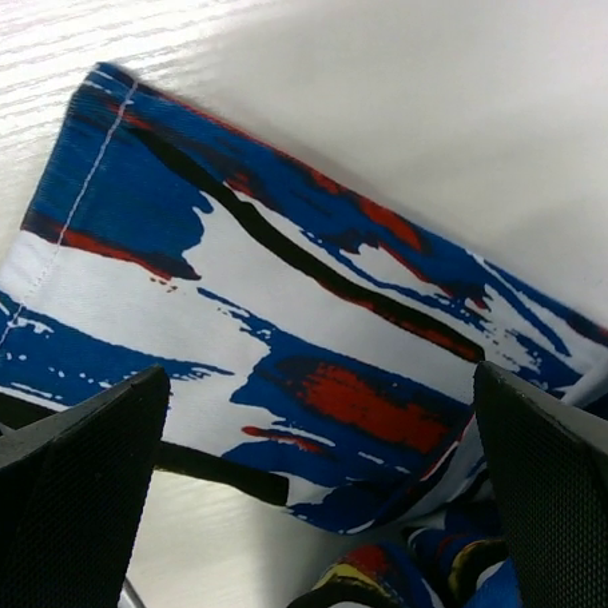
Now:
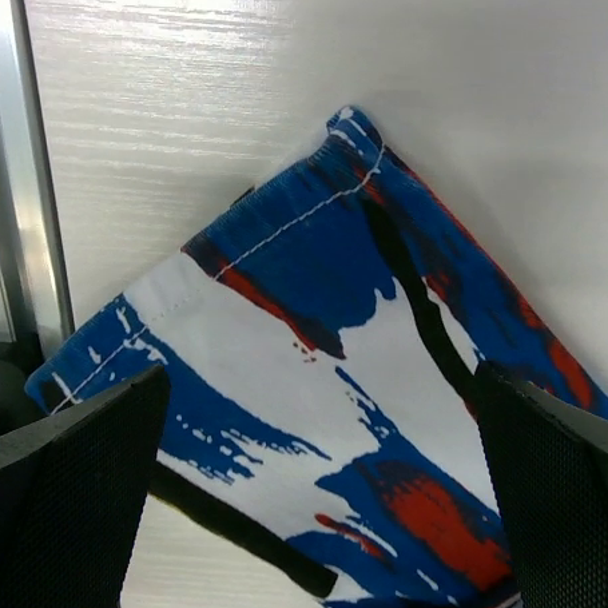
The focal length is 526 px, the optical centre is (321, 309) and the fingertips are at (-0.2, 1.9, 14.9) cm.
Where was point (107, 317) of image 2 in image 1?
out of view
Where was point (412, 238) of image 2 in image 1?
[191, 150]
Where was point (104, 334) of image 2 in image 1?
out of view
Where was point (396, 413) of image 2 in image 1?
[268, 312]
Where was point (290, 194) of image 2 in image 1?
[76, 147]
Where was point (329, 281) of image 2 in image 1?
[152, 214]
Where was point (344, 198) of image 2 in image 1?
[116, 134]
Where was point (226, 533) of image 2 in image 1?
[163, 466]
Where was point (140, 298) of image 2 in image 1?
[7, 282]
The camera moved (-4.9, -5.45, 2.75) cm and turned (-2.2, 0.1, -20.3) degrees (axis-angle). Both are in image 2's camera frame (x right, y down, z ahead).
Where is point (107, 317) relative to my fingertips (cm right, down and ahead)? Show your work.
Match in image 1: out of view, so can't triangulate
Estimated depth ~ 16.6 cm
Right of the camera = (x - centre x) * depth / focal length = (107 - 321) * 16.6 / 526 = -6.8 cm
Down from the camera = (y - centre y) * depth / focal length = (317 - 309) * 16.6 / 526 = 0.3 cm
Offset = (right, down, depth) - fingertips = (-6.8, 0.3, 16.6) - (-0.2, 1.9, 14.9) = (-6.6, -1.6, 1.7) cm
If I closed now, would that point be between the fingertips? no
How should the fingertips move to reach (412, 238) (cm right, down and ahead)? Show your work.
Match in image 1: (191, 150)
Lens distortion: small
Without the rotation = (191, 150) rotated by (2.2, -0.1, 20.3) degrees = (256, 92)
Parallax in x = 256 - 412 = -156 px
Pixels from centre = 256 - 321 = -65 px
Depth = (focal length * move right - pixels from centre * move ahead) / parallax = (526 * (-4.9) - (-65) * 2.75) / (-156) = (-2577.4 - (-178.75)) / (-156) = -2398.65 / (-156) = 15.4 cm
Right of the camera = (x - centre x) * depth / focal length = (412 - 321) * 15.4 / 526 = 2.7 cm
Down from the camera = (y - centre y) * depth / focal length = (238 - 309) * 15.4 / 526 = -2.1 cm
Offset = (right, down, depth) - fingertips = (2.7, -2.1, 15.4) - (-0.2, 1.9, 14.9) = (2.9, -4.0, 0.5) cm
If I closed now, would that point be between the fingertips? no
